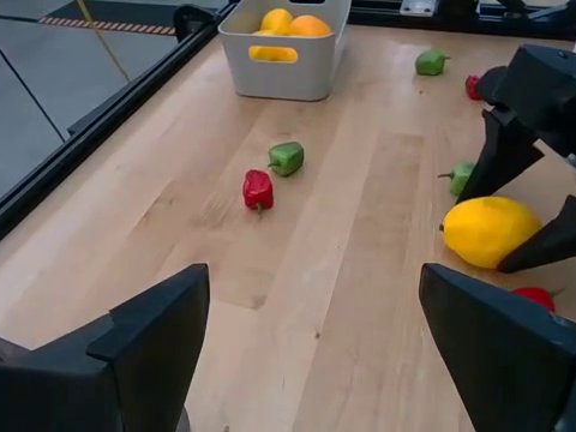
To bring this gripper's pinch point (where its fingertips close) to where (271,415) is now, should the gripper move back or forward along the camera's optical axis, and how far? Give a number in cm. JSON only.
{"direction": "forward", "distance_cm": 12.9}

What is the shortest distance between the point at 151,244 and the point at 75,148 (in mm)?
170

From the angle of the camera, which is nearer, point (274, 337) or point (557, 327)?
point (557, 327)

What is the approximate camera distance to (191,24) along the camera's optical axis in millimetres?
657

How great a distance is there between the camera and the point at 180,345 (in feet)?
0.28

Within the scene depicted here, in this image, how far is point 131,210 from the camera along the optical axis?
0.37m

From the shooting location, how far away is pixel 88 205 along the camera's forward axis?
1.227 feet

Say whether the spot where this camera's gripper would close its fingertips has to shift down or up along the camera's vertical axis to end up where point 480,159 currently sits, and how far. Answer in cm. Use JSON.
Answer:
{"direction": "up", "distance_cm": 6.6}

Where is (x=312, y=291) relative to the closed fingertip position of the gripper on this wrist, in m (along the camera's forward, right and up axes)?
(0.189, 0.011, -0.037)

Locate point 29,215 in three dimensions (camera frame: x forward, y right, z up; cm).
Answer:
(36.8, -25.0, 0.1)

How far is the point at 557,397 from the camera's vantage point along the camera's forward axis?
61 millimetres

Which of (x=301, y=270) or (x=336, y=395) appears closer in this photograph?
(x=336, y=395)

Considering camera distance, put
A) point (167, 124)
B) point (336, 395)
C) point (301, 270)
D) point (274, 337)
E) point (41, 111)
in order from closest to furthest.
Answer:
point (336, 395) → point (274, 337) → point (301, 270) → point (167, 124) → point (41, 111)

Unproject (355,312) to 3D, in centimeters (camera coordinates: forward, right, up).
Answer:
(28.5, 5.0, -7.1)

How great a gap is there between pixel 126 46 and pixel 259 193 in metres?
2.96

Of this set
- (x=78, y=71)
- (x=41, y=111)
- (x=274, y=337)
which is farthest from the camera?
(x=78, y=71)

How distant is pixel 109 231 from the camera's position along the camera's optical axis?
35.0 centimetres

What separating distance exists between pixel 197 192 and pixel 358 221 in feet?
0.52

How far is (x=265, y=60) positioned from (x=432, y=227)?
0.896ft

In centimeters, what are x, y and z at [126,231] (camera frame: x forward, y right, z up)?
(34.9, -14.6, -1.4)

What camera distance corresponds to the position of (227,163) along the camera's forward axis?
409 millimetres

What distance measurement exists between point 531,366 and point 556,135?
0.760ft

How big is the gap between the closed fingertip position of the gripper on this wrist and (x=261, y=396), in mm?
169

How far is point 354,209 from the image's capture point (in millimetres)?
357

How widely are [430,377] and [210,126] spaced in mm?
348

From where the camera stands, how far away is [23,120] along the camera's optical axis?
2.15m

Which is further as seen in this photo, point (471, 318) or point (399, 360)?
point (399, 360)
